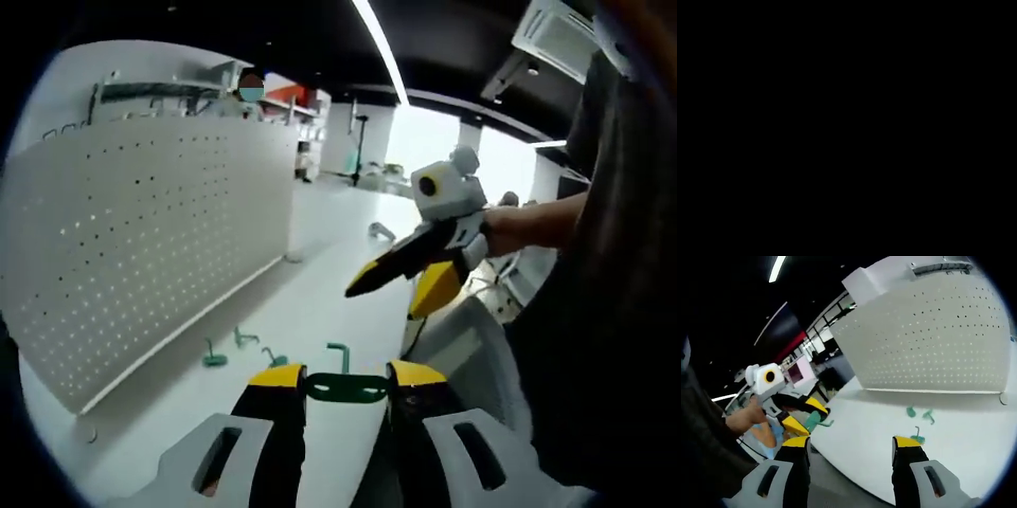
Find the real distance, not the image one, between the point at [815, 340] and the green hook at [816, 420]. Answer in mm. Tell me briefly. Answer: Close to 5847 millimetres.
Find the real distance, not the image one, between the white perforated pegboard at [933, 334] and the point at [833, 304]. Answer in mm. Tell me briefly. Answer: Close to 4373 millimetres.
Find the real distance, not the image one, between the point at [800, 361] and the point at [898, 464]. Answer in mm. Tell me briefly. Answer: Close to 938 millimetres.
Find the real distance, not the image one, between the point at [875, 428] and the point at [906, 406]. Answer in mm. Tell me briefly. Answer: Close to 136 millimetres.
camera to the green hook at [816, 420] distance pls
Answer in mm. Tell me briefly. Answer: 174 millimetres.
